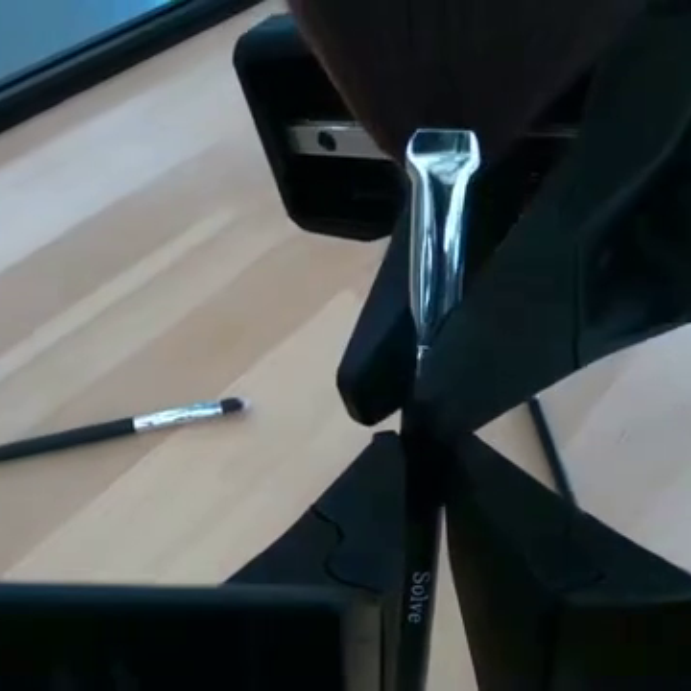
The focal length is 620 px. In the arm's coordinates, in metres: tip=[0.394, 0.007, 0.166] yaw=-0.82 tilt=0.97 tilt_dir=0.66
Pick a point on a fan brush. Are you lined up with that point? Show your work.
Fan brush: pixel (427, 288)
Going straight down, the gripper lands at: (403, 459)
Error right in the picture ≈ -0.001 m
Error up in the picture ≈ 0.016 m
Picture right, in the arm's axes = (cos(yaw), sin(yaw)) = (cos(-0.82), sin(-0.82)) = (0.682, -0.731)
Picture up, in the arm's axes = (-sin(yaw), cos(yaw)) = (0.731, 0.682)
Move = error right · picture right + error up · picture up = -0.001 · (0.682, -0.731) + 0.016 · (0.731, 0.682) = (0.011, 0.012) m
New position = tip + move = (0.394, 0.007) + (0.011, 0.012) = (0.405, 0.019) m
Length of the move = √(0.011² + 0.012²) = 0.016 m
Lined up (within 0.02 m)? 0.016 < 0.02, so yes
